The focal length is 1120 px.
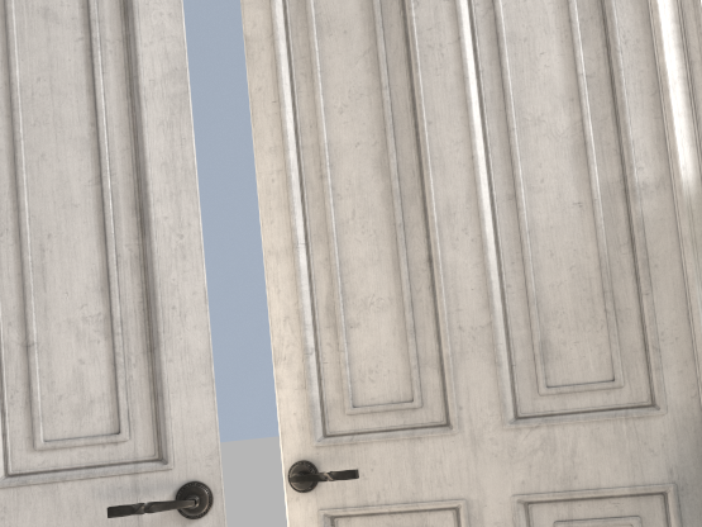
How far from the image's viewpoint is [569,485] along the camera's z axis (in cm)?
257

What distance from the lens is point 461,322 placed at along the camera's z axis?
8.83 ft

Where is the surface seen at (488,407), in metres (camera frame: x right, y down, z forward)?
(0.33, 0.34, 2.65)

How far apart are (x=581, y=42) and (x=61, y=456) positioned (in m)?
1.52

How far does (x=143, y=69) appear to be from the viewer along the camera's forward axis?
2.53m

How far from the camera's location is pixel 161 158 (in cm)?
251

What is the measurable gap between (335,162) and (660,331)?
3.00ft

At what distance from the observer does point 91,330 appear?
8.12 feet

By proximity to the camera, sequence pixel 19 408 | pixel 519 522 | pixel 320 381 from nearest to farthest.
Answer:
pixel 19 408, pixel 519 522, pixel 320 381

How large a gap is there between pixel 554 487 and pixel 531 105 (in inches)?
35.7

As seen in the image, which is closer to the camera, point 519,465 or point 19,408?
point 19,408

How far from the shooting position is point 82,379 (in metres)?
2.46

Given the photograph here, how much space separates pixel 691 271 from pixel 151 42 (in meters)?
1.32

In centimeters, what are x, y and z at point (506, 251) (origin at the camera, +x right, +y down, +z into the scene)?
(38, -3, 269)

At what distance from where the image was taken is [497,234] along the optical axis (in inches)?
106

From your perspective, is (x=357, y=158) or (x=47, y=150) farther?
(x=357, y=158)

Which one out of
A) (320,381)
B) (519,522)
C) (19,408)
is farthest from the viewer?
(320,381)

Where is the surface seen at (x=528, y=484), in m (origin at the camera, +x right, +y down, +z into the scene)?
(0.41, 0.52, 2.61)

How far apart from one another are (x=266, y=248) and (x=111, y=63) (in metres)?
0.62

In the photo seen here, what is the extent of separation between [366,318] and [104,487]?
2.49ft

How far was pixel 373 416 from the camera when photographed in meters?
2.77

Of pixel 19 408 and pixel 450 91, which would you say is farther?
pixel 450 91

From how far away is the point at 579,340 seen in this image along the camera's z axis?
261 cm
